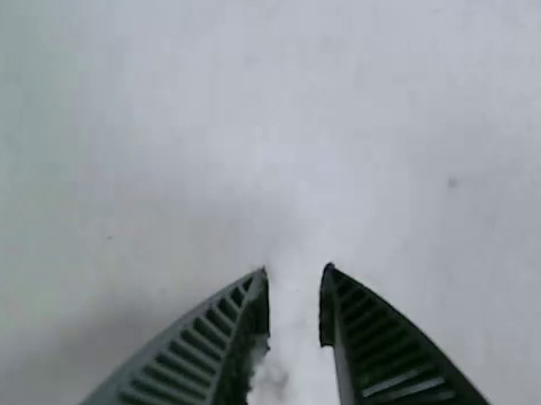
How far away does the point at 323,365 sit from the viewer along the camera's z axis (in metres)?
0.154

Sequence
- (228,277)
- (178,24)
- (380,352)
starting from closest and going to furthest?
1. (380,352)
2. (228,277)
3. (178,24)

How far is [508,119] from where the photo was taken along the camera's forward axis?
0.187 metres

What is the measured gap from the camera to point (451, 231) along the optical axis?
6.75 inches

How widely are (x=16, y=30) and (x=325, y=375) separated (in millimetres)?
149

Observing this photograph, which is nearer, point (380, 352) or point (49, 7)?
point (380, 352)

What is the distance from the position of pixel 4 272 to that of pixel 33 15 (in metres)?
0.087

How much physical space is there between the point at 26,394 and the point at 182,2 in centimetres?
13.4

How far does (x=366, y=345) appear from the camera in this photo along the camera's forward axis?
0.098m

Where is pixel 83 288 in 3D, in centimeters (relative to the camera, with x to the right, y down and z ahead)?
(-5.3, 2.4, 15.3)

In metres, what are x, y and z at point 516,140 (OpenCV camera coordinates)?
(0.089, -0.023, 0.184)

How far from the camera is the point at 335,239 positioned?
166mm

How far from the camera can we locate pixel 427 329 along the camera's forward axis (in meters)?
0.161

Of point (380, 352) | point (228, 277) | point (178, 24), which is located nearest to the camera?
point (380, 352)

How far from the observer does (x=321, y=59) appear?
186 millimetres

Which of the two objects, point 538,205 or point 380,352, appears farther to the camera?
point 538,205

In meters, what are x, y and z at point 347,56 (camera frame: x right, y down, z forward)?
(0.028, -0.054, 0.187)

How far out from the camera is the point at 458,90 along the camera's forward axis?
18.8cm

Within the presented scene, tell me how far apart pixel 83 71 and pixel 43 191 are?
1.67 inches

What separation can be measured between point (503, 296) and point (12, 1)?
191 mm

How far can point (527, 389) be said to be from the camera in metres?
0.159

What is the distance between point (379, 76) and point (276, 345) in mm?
101

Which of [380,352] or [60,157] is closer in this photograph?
[380,352]
